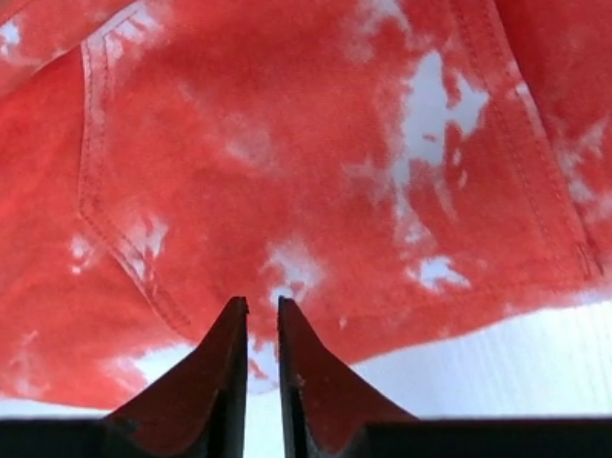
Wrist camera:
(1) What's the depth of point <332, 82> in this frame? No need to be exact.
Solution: Its depth is about 0.18 m.
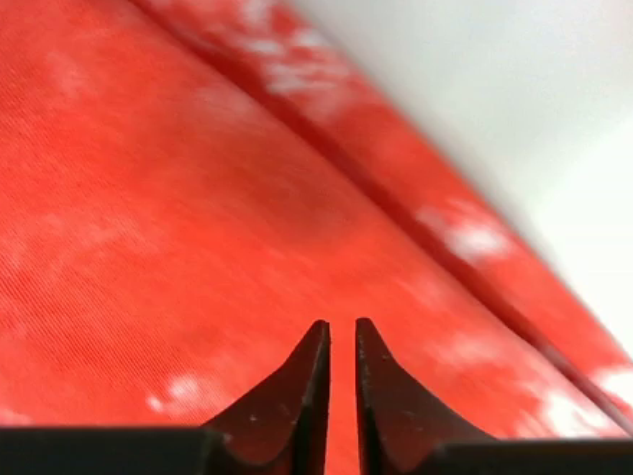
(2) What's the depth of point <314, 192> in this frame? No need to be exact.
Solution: Its depth is about 0.16 m.
